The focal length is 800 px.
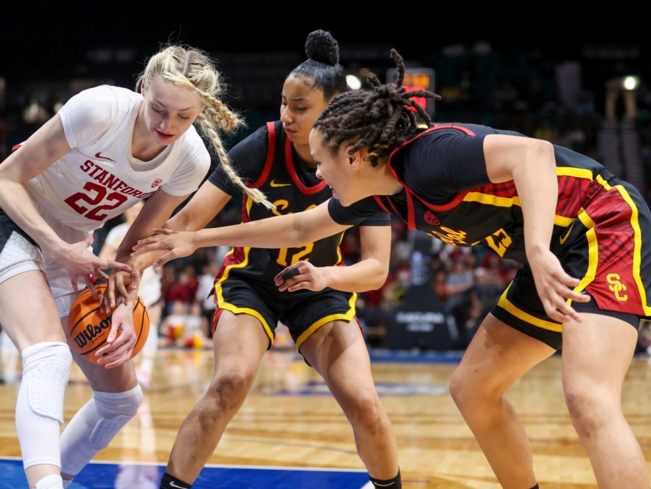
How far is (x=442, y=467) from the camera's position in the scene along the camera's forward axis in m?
4.49

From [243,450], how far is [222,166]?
6.87 feet

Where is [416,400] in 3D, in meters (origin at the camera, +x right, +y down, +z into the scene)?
(0.81, 1.39, 7.13)

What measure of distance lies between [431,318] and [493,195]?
943cm

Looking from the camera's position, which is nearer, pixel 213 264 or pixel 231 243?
pixel 231 243

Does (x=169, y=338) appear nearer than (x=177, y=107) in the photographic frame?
No

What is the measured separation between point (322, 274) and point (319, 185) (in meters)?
0.70

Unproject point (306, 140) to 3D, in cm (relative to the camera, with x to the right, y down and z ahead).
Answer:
(-8, -47, 363)

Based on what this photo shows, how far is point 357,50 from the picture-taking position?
21161mm

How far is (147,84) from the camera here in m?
3.14

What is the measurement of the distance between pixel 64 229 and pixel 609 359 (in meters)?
2.33

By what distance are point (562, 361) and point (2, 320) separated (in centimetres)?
203

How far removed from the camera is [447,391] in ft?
25.4

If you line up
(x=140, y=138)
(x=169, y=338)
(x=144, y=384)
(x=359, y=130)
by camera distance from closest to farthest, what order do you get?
1. (x=359, y=130)
2. (x=140, y=138)
3. (x=144, y=384)
4. (x=169, y=338)

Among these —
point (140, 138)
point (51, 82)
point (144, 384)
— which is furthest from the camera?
point (51, 82)

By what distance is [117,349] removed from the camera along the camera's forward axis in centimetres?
314

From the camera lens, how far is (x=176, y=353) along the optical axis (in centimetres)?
1250

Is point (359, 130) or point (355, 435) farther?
point (355, 435)

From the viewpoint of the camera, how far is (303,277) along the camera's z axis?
10.2ft

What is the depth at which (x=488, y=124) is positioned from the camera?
1835 centimetres

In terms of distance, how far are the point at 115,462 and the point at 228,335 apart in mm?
1519

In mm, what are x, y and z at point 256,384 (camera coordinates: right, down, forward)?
(-722, 1456, 8317)

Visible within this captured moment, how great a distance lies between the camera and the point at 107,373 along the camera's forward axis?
3.42m
